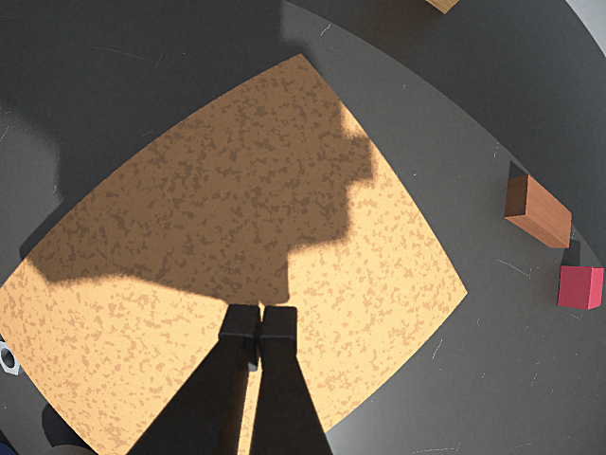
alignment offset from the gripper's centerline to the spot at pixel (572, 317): Right 30.8 cm / down 10.8 cm
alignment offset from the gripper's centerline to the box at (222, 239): Left 1.6 cm / up 2.0 cm
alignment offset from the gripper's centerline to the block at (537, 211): Right 18.9 cm / up 1.1 cm
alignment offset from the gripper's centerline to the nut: Left 16.0 cm / down 4.7 cm
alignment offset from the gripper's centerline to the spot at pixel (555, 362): Right 27.9 cm / down 14.6 cm
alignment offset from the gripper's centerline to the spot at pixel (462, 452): Right 14.7 cm / down 17.8 cm
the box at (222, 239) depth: 10.3 cm
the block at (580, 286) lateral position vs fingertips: Right 26.9 cm
